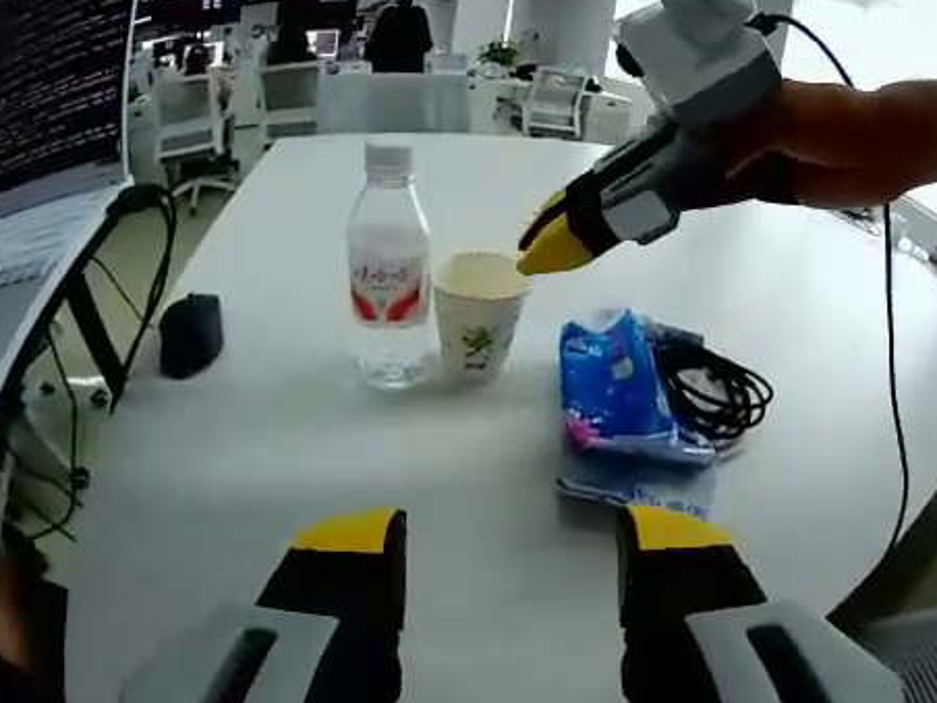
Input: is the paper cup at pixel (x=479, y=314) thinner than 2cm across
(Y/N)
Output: N
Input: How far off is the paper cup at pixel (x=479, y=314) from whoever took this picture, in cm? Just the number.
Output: 29
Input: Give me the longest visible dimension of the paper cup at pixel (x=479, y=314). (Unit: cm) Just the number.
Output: 10
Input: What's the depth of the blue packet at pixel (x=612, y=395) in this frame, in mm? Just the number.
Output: 307
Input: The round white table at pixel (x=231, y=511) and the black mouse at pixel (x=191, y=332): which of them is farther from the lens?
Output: black mouse
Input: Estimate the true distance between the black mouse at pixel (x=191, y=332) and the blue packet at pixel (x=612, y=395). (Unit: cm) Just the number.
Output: 34
